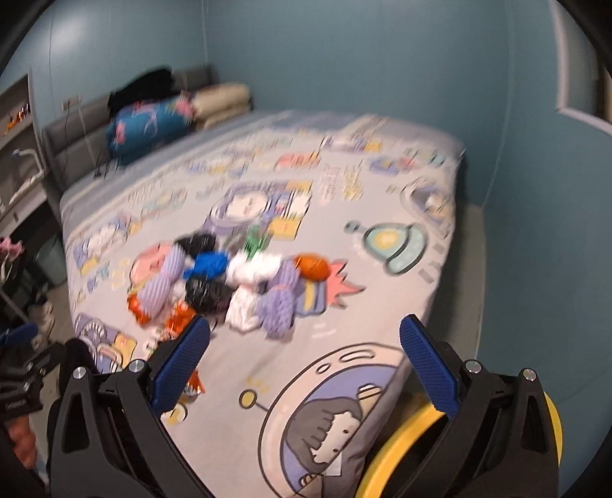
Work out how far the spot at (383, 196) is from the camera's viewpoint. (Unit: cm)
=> 57.0 cm
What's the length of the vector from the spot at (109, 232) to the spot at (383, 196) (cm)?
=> 84.1 cm
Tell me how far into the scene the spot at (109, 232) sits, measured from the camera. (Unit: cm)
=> 56.9 cm
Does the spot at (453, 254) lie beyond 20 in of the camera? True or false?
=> True
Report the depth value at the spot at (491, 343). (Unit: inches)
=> 22.3 in
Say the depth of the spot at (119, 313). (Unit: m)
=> 0.338 m
